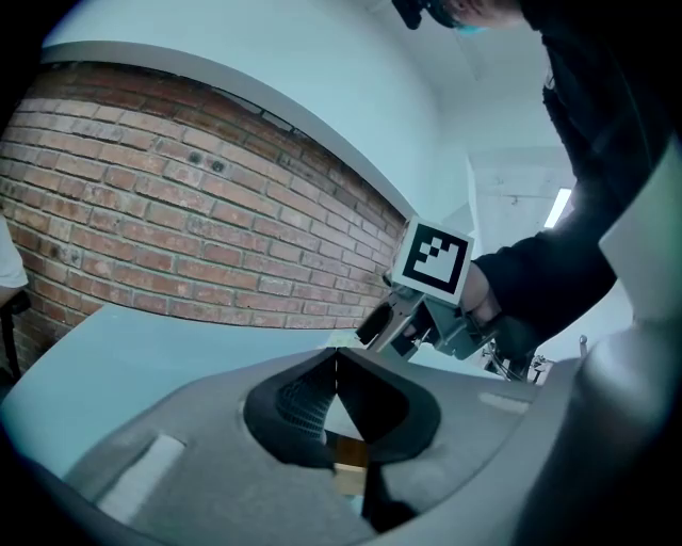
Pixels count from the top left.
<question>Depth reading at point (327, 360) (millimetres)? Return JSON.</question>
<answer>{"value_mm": 94}</answer>
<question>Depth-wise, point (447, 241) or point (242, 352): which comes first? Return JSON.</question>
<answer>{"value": "point (447, 241)"}</answer>
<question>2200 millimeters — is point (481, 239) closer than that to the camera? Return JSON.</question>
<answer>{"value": false}</answer>
